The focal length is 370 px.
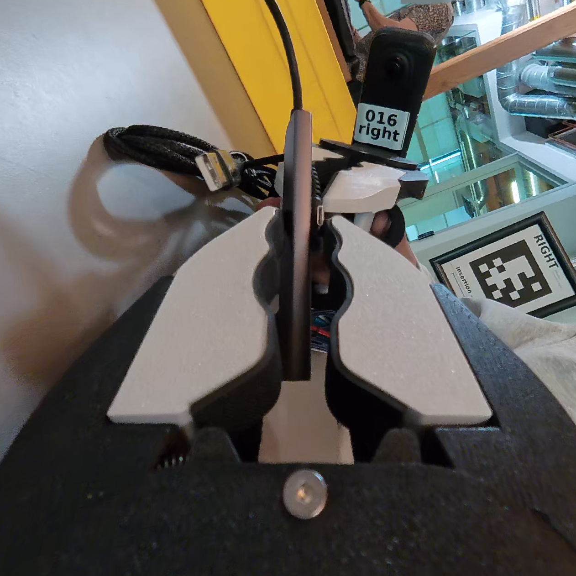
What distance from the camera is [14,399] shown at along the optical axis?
88 millimetres

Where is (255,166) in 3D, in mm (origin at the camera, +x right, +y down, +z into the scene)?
(-18, -74, 214)

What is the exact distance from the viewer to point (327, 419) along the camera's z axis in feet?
0.91

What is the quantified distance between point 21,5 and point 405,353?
0.548 ft

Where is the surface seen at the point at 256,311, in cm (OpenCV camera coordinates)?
(-0.7, 0.5, 8.7)

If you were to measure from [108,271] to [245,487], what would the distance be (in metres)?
0.09

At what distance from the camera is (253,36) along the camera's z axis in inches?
13.59

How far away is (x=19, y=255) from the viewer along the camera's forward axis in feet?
0.32

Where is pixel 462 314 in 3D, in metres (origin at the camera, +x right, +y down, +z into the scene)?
(0.040, 0.005, 0.083)

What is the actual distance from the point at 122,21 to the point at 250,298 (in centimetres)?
18.6

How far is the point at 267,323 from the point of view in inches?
3.27

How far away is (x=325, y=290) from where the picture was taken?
0.26 metres

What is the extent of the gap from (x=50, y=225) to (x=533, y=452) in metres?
0.13

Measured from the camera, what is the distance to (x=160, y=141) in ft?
0.51

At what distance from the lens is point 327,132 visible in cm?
39.1

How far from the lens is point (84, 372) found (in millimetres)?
76
